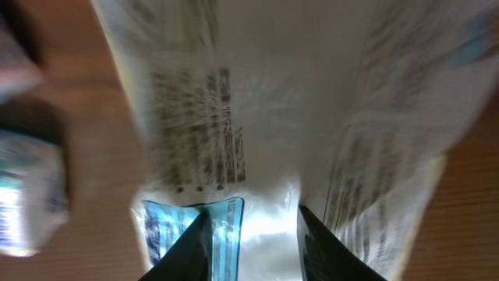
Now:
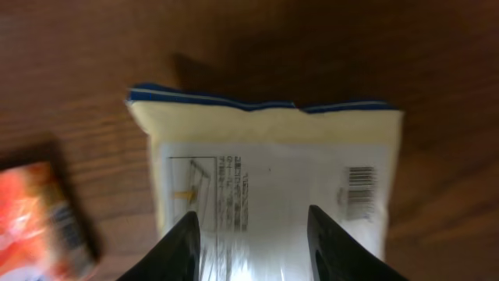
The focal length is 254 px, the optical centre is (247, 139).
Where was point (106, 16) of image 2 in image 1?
out of view
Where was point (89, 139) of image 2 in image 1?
out of view
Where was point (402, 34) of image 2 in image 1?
out of view
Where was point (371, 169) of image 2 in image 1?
out of view
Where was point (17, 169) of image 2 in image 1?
out of view
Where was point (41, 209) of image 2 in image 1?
out of view
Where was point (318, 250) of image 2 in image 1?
on the gripper
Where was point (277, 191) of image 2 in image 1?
out of view
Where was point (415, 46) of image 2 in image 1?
out of view
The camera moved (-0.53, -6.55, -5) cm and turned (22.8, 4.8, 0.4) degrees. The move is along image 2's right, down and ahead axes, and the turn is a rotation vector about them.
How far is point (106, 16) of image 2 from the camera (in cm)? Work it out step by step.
Same point in image 1: out of view, so can't triangulate
Depth ≈ 15.4 cm
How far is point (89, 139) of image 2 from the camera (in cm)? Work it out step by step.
Same point in image 1: out of view, so can't triangulate
Depth ≈ 15.5 cm
